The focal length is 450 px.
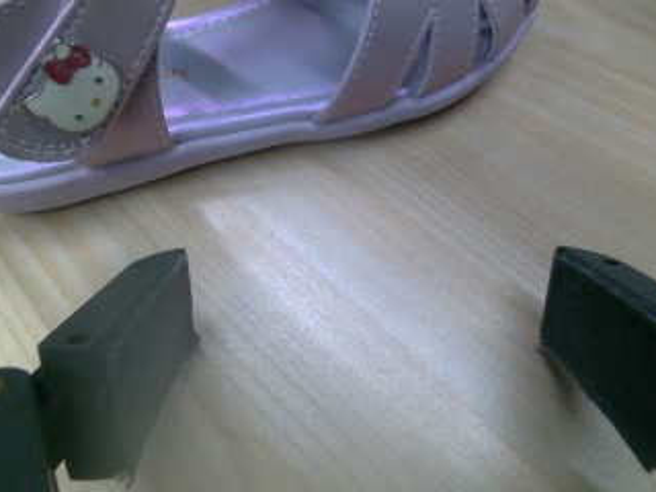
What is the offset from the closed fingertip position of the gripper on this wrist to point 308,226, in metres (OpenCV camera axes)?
(-0.014, -0.012, 0.005)

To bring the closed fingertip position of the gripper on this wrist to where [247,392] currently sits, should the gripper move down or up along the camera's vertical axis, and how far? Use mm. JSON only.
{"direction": "down", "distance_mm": 26}

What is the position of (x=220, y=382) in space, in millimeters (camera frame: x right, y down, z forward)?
(-24, 30, 99)

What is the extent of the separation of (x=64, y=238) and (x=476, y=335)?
0.107 metres

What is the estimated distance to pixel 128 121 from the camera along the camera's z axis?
0.098 meters

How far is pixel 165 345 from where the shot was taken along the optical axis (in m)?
0.077

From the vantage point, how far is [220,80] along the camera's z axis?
12.5cm

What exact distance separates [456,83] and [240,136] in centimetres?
6.2

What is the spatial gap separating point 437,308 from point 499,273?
0.019 meters

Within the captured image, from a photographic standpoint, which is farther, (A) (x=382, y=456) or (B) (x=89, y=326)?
(A) (x=382, y=456)

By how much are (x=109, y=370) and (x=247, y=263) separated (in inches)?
2.19

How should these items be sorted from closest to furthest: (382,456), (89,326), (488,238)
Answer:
(89,326) < (382,456) < (488,238)

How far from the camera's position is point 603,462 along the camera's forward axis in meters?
0.090

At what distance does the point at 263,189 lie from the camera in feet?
0.403

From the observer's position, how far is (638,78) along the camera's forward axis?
142mm

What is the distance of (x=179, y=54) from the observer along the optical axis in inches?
5.12

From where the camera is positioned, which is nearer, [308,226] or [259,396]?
[259,396]

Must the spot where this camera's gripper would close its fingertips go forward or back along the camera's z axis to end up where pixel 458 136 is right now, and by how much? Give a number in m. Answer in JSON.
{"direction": "forward", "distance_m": 0.019}

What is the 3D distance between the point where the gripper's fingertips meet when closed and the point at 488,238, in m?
0.034

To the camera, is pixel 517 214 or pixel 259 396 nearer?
pixel 259 396

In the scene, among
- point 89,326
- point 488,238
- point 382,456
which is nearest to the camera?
point 89,326

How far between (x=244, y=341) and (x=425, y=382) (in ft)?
0.137

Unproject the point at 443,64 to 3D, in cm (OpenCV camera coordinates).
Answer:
(3.0, -4.7, 11.6)

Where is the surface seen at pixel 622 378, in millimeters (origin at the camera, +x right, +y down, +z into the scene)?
(47, 21, 71)

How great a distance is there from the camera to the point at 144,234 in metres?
0.117

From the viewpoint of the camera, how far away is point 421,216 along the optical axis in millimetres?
118

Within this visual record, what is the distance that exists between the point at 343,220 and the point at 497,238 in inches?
1.58
